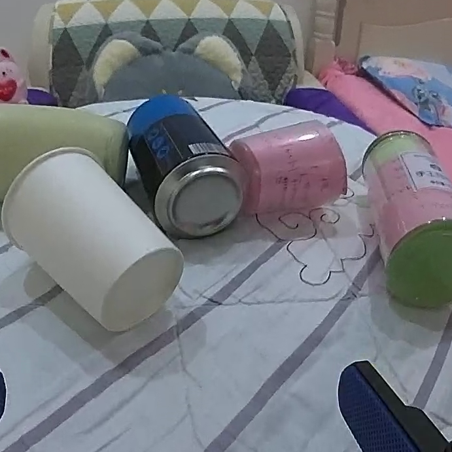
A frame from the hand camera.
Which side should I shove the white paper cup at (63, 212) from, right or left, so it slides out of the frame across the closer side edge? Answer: Right.
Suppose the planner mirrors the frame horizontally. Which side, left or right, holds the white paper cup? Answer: Right.
